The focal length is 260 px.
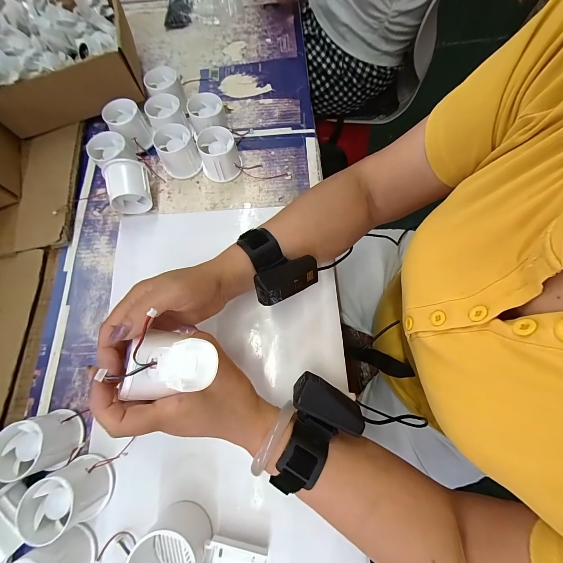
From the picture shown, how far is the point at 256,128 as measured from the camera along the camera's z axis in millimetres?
428

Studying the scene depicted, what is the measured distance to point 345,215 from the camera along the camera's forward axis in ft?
0.989

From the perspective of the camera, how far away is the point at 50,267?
0.359 m

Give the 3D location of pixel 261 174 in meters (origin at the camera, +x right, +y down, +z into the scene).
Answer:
(-0.030, -0.160, 0.396)

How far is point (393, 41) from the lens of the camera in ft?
1.919

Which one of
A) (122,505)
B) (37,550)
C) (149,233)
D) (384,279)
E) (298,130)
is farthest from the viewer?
(384,279)

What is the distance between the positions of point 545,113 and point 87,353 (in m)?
0.470

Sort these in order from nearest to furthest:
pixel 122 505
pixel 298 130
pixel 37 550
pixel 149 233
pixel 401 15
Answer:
pixel 37 550, pixel 122 505, pixel 149 233, pixel 298 130, pixel 401 15

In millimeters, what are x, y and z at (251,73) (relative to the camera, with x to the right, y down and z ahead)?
(-53, -369, 468)

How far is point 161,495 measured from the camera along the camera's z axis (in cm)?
27.4

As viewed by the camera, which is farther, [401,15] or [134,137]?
[401,15]

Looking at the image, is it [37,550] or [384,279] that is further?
[384,279]

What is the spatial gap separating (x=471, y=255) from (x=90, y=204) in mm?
472

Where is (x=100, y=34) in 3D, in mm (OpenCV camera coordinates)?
(-277, -378, 405)

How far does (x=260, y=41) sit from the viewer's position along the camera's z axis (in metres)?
0.491

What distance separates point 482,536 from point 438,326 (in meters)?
0.161

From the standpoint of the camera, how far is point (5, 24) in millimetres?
365

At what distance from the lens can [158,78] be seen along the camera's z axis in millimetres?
409

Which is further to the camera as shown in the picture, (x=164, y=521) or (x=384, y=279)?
(x=384, y=279)

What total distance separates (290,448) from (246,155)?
389mm

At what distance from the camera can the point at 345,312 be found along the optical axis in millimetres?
506

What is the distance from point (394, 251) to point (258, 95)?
0.354 meters

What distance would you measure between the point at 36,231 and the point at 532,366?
54.4cm
